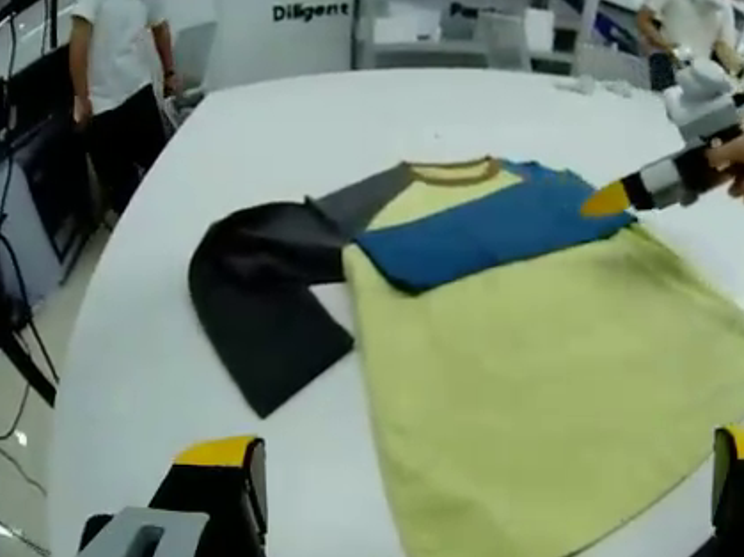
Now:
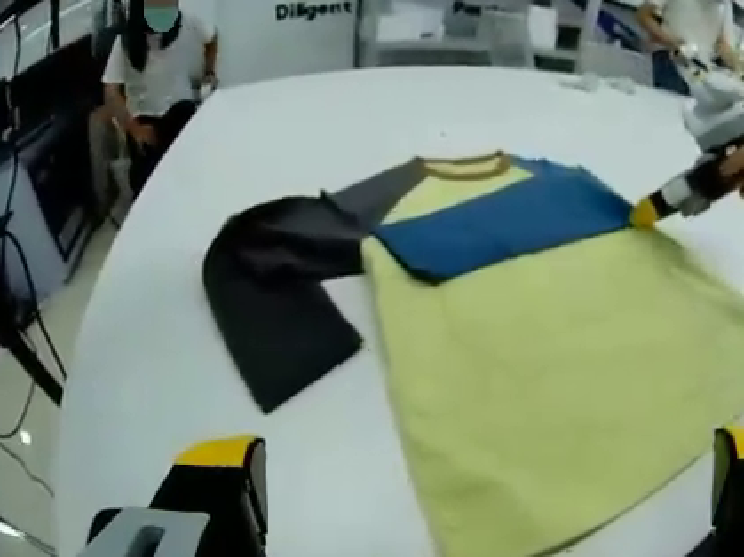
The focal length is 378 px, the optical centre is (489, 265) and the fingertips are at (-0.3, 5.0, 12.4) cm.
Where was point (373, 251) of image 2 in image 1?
[355, 259]
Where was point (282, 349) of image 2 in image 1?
[270, 354]
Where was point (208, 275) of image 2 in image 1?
[193, 281]
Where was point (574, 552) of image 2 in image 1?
out of view
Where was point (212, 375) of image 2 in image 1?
[202, 379]
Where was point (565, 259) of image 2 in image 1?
[553, 267]
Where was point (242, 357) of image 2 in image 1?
[231, 362]
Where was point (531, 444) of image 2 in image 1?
[513, 461]
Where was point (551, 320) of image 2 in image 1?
[538, 330]
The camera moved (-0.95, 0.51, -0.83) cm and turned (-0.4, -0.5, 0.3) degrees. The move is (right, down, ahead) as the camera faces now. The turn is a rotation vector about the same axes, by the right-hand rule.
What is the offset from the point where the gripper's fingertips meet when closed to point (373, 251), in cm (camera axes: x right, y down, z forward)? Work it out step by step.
Match in image 1: (355, 259)
Lens distortion: too large to triangulate
Depth ≈ 31.6 cm
Right of the camera ≈ -10.0 cm
Down from the camera ≈ -1.3 cm
Offset = (right, down, depth) − fingertips = (-10.0, -1.3, 31.6) − (-0.3, 5.0, 12.4) = (-9.7, -6.3, 19.2) cm
If I closed now, would that point be between the fingertips? no
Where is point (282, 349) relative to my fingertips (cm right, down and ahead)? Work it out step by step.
Match in image 1: (270, 354)
Lens distortion: too large to triangulate
Depth ≈ 22.9 cm
Right of the camera ≈ -14.3 cm
Down from the camera ≈ 5.8 cm
Offset = (right, down, depth) − fingertips = (-14.3, 5.8, 22.9) − (-0.3, 5.0, 12.4) = (-14.0, 0.8, 10.5) cm
If I closed now, would that point be between the fingertips? no
